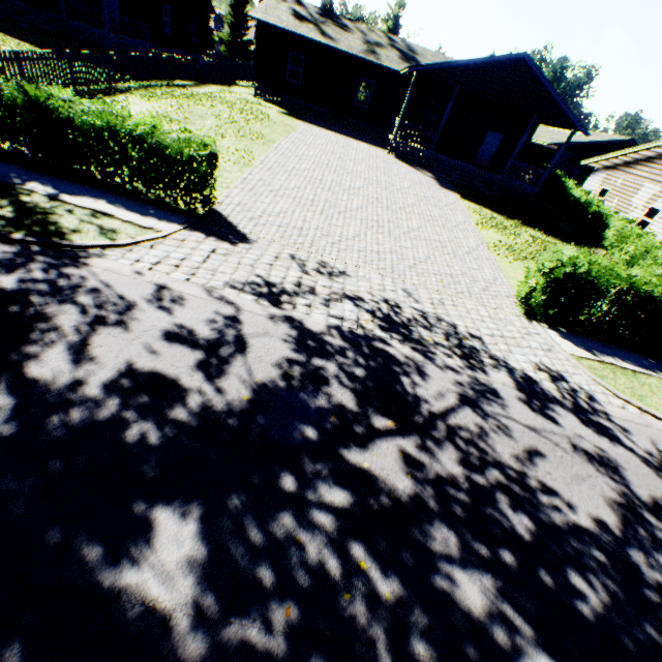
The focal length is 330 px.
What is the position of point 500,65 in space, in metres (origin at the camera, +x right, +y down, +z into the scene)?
(9.28, -14.55, 18.16)

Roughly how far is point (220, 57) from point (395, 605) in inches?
2467

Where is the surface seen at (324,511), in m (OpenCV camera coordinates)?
(-0.08, 2.07, 3.79)

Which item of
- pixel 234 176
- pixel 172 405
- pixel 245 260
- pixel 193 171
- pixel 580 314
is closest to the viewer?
pixel 172 405

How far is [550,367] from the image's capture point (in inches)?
310

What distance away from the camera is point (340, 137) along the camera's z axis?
69.0 ft

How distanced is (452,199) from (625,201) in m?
13.9

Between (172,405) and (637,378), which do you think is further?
(637,378)

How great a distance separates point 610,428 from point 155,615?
8108mm

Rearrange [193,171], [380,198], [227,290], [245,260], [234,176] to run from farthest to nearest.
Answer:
[380,198] > [234,176] > [193,171] > [245,260] > [227,290]

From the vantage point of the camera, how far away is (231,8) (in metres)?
45.1

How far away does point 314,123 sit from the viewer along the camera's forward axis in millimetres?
21844

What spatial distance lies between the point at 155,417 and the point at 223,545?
5.73 feet

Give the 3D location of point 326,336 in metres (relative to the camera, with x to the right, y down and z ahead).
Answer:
(-0.09, 0.11, 6.38)

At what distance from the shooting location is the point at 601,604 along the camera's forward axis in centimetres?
385

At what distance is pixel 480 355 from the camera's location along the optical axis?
7441 mm

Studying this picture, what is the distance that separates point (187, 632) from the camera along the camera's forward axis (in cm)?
272

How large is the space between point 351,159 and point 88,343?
54.6 ft

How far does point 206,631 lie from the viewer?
2.76 meters

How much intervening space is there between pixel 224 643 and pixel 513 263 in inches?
552

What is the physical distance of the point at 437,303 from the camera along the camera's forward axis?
8914 mm

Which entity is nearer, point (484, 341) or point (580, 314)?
point (484, 341)

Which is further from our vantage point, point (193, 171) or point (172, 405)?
point (193, 171)
